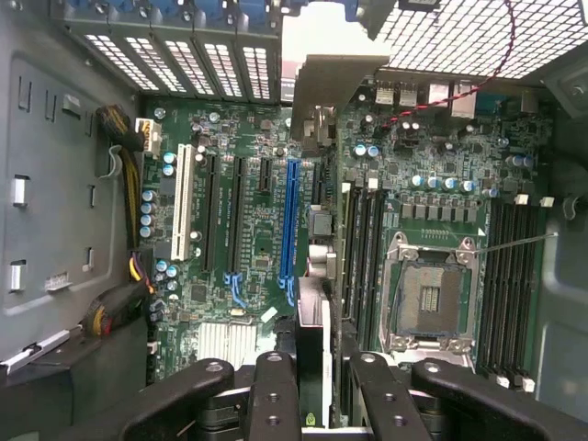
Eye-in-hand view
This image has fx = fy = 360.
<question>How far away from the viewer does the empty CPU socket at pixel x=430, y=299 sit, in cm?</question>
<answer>28.7 centimetres</answer>
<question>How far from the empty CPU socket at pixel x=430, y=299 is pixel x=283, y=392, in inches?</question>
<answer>9.0 inches</answer>
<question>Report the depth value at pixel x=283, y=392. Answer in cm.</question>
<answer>8.7 centimetres</answer>
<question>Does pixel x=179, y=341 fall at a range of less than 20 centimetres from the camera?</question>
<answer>No</answer>
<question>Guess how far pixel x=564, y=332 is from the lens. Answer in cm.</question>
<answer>26.6 centimetres</answer>
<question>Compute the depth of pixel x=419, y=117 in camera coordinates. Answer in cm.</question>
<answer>28.0 centimetres</answer>
